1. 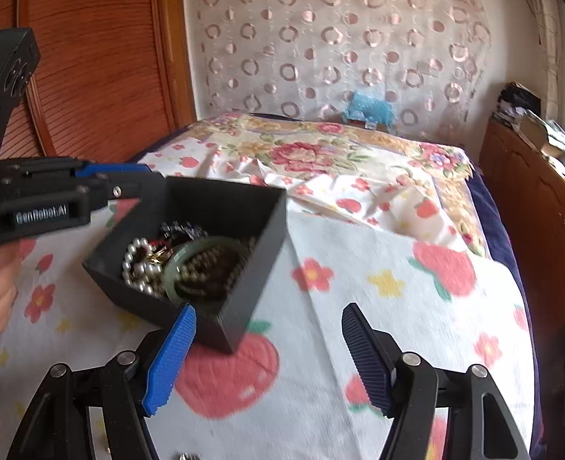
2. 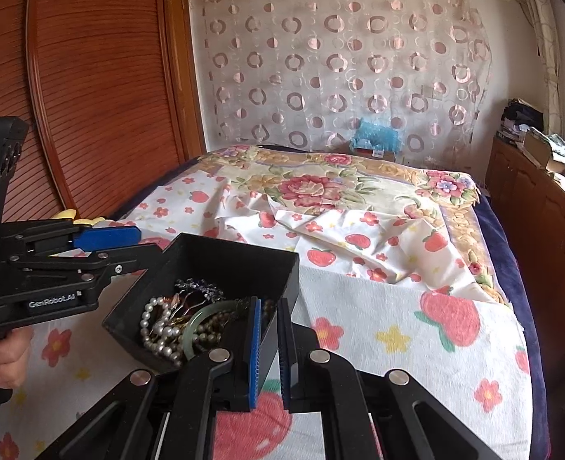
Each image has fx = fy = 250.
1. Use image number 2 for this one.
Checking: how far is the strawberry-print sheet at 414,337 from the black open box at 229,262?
approx. 0.189 meters
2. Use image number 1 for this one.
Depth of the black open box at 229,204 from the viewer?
approx. 0.225 meters
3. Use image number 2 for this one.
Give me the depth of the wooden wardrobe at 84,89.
approx. 0.617 meters
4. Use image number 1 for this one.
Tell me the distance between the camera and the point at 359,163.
approx. 0.949 meters
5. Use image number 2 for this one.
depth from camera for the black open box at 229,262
approx. 0.235 meters
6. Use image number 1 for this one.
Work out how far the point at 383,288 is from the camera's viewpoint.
approx. 0.198 meters
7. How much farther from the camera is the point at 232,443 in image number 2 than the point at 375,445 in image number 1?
0.025 meters
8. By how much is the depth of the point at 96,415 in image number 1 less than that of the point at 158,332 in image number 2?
0.077 meters
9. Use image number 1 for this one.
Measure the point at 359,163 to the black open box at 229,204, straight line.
approx. 0.840 meters
